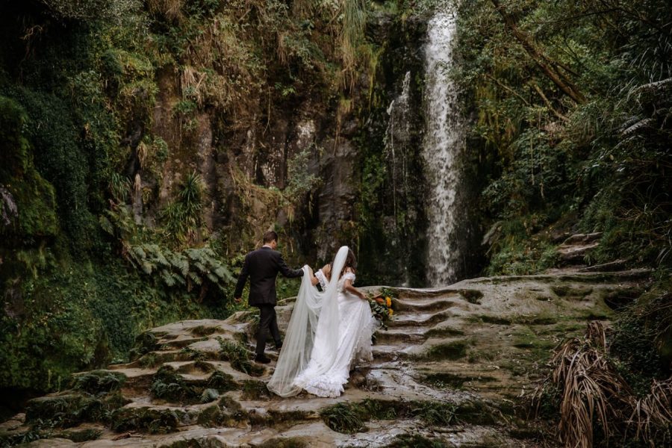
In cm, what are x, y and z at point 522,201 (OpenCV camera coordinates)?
(498, -61, 1309)

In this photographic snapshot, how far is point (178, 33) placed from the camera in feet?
45.0

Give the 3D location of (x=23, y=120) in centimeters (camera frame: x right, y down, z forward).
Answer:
(-516, -171, 809)

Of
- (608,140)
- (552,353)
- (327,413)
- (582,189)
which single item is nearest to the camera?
(327,413)

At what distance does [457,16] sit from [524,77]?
2546 mm

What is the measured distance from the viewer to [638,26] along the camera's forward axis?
802 cm

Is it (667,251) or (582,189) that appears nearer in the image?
(667,251)

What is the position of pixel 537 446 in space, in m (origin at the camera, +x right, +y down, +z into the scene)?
(2.04, 2.25, 4.96)

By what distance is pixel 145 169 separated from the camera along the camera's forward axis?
1215cm

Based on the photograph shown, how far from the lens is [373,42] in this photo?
1714 centimetres

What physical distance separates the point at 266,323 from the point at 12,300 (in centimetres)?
397

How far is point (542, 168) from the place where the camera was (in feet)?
41.7

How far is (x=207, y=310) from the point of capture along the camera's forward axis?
1223cm

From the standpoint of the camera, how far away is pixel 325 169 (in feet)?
53.0

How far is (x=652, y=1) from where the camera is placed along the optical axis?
280 inches

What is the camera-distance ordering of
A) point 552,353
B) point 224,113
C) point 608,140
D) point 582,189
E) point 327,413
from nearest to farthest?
point 327,413, point 552,353, point 608,140, point 582,189, point 224,113

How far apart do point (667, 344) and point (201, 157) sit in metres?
11.7

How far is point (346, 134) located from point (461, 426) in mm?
12511

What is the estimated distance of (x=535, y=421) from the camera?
5.30 m

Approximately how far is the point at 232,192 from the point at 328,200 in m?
3.25

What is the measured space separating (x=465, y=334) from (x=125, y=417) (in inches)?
187

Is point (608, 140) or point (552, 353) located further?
point (608, 140)

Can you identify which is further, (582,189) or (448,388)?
(582,189)
